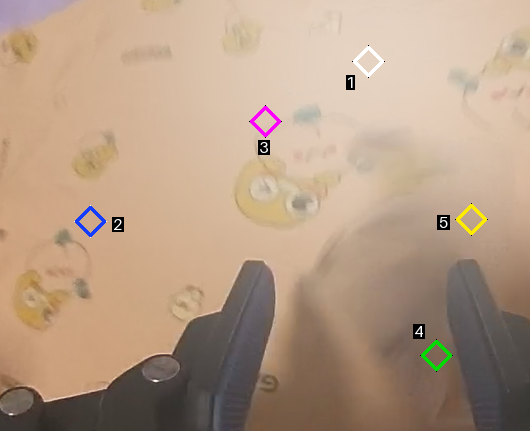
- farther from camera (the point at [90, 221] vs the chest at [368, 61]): point at [90, 221]
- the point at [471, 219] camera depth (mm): 134
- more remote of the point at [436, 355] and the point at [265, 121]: point at [265, 121]
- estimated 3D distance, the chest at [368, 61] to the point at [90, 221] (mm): 126
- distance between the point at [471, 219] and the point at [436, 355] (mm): 40
